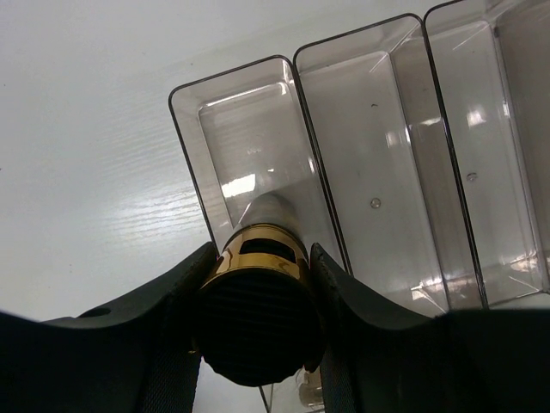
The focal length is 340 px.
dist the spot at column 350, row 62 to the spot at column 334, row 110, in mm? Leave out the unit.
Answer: 38
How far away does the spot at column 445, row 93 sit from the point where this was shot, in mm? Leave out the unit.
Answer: 258
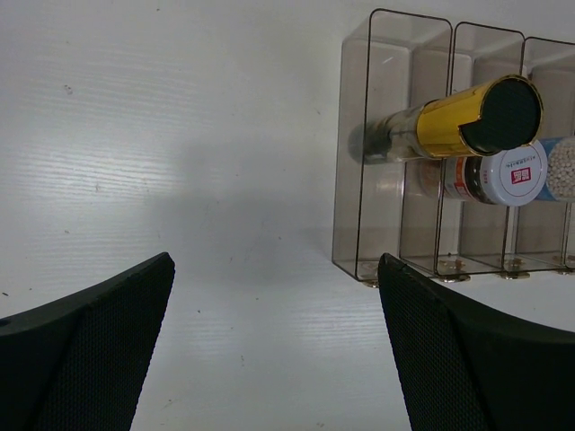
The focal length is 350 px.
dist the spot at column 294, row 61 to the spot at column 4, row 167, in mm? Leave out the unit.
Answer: 259
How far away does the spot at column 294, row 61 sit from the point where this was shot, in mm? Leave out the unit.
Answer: 329
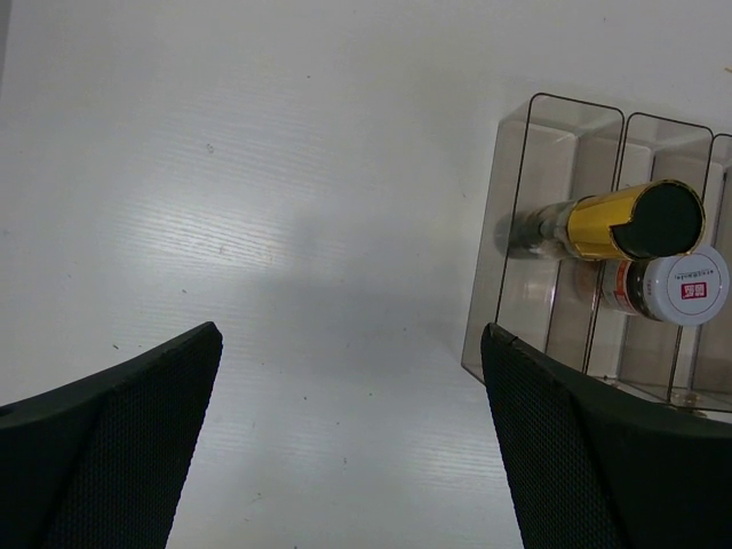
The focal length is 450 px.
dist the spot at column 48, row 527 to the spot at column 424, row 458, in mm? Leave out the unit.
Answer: 364
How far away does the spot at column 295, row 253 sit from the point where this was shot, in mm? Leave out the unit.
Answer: 373
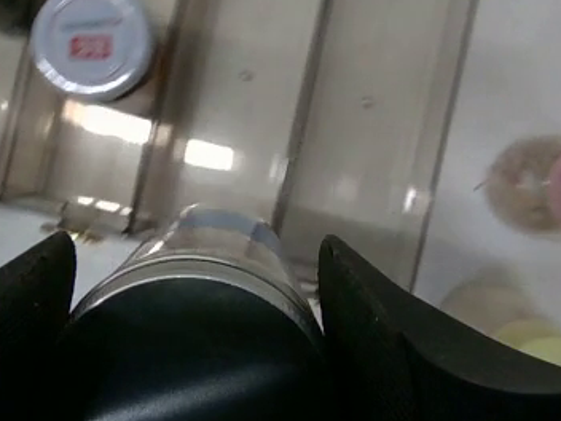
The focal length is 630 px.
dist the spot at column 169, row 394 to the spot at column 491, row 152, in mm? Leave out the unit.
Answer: 342
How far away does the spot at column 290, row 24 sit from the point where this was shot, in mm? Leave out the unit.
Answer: 400
